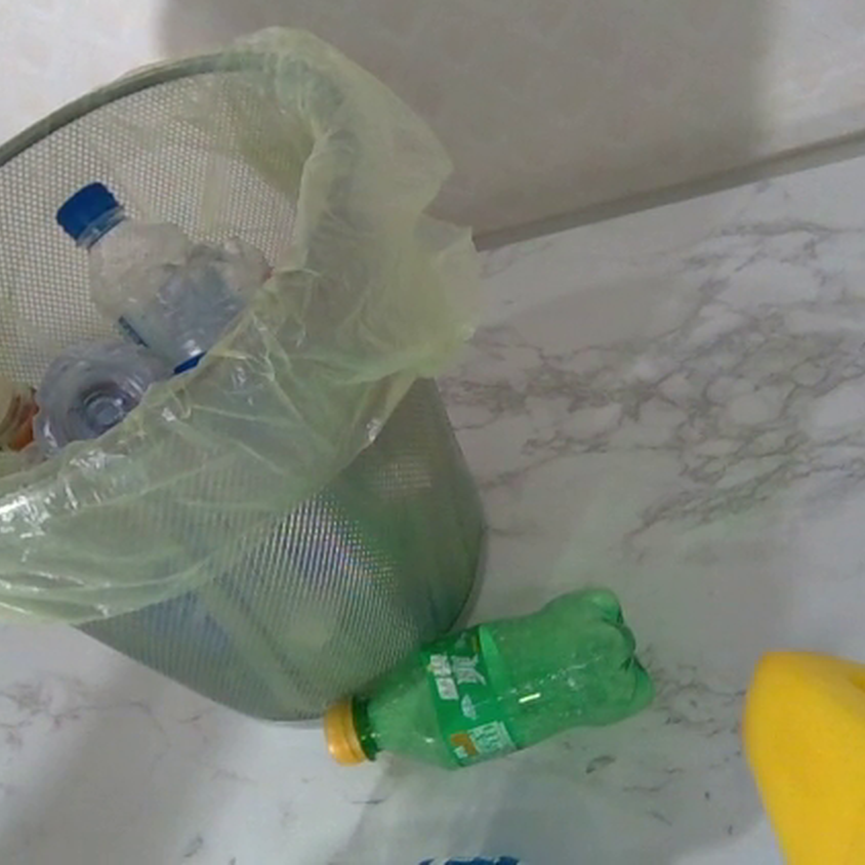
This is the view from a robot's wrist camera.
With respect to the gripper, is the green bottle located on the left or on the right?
Right.
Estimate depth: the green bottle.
0.374 meters.
